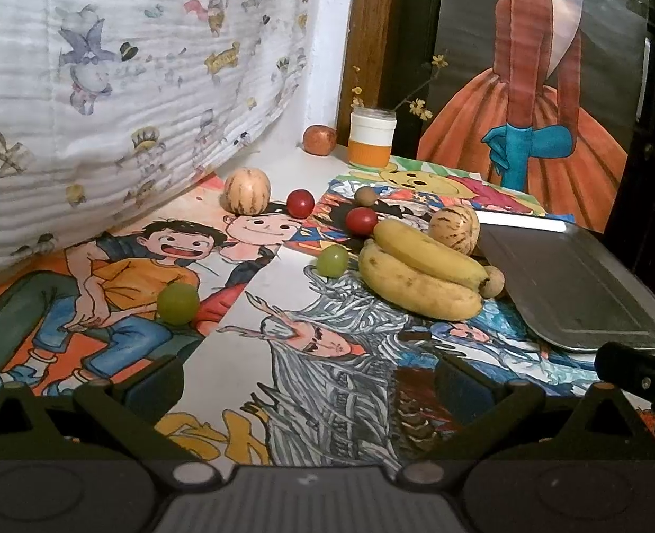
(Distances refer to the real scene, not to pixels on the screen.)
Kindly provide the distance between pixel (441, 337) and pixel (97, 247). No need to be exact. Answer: 27 cm
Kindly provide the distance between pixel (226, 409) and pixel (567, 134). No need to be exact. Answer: 106 cm
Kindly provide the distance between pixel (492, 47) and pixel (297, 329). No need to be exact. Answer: 93 cm
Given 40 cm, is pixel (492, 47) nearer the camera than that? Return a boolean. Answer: False
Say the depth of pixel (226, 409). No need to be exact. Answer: 17 cm
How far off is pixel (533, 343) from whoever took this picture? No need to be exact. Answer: 27 cm
